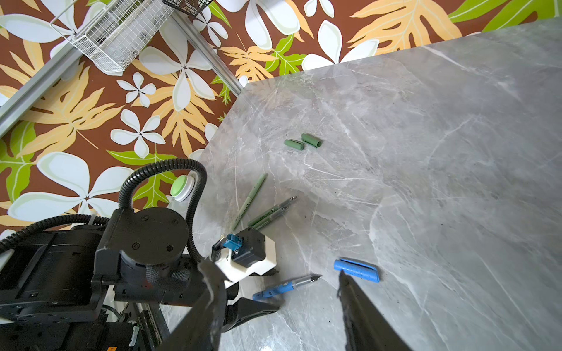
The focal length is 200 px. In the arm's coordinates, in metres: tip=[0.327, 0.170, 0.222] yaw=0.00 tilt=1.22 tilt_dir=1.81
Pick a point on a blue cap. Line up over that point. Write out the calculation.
Blue cap: at (357, 270)
Spot straight below the gripper: (376, 321)
Gap right in the picture ≈ -0.006 m
Gap up in the picture ≈ 0.051 m
Picture right, in the arm's axes = (cos(yaw), sin(yaw)) = (cos(0.00), sin(0.00)) = (1.000, 0.000)
Picture up, in the arm's axes = (-sin(yaw), cos(yaw)) = (0.000, 1.000)
Move = gap right · picture right + gap up · picture up = -0.006 · (1.000, 0.000) + 0.051 · (0.000, 1.000) = (-0.006, 0.051) m
Target = tip + move = (0.327, 0.170) + (-0.006, 0.051) = (0.321, 0.221) m
Distance to move = √((-0.006)² + 0.051²) = 0.051 m
Already lined up (within 0.02 m)? 0.051 ≥ 0.02, so no
